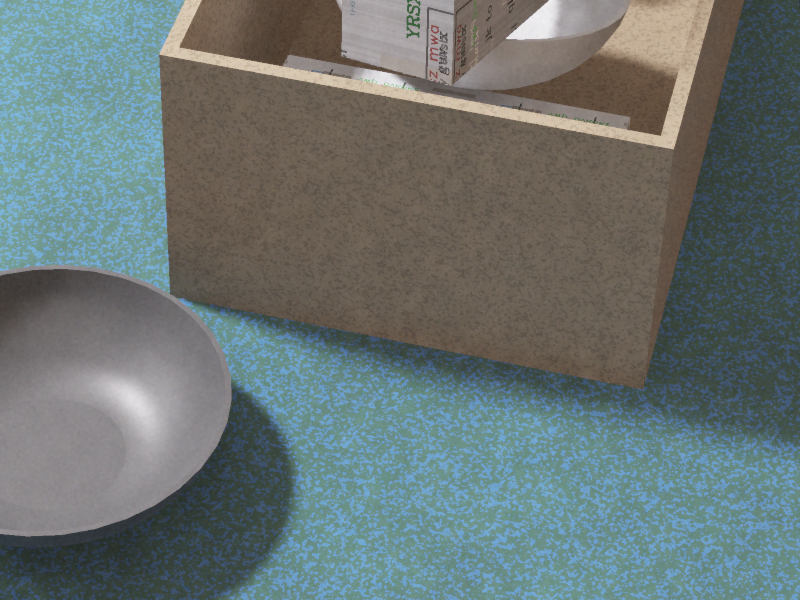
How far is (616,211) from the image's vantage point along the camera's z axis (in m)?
1.392

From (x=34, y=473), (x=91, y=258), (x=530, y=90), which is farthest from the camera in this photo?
(x=530, y=90)

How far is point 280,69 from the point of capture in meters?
1.388

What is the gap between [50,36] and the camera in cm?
166.5

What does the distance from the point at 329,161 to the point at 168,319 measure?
121 millimetres

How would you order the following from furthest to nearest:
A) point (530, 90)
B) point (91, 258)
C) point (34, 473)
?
point (530, 90)
point (91, 258)
point (34, 473)

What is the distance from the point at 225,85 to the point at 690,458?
0.305 m

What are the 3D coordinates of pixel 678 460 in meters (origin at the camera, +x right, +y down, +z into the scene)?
(0.143, 0.082, 1.440)

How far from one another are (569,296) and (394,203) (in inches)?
4.04

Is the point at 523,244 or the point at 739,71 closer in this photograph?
the point at 523,244

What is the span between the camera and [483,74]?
149.1 cm

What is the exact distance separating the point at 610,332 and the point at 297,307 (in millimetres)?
170

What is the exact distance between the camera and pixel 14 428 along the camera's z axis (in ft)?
4.719

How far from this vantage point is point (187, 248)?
4.874 ft

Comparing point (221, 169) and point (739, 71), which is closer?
point (221, 169)

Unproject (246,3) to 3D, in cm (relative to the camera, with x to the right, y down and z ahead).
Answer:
(-8.3, -16.1, 152.4)

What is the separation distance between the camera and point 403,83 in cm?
152.2

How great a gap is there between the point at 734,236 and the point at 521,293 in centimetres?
16.9

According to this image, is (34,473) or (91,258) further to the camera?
(91,258)

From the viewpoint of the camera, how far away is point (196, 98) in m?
1.409

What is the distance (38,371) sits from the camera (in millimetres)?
1462

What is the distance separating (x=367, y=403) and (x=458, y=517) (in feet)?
0.295

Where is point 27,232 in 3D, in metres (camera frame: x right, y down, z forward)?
(-0.206, -0.037, 1.547)
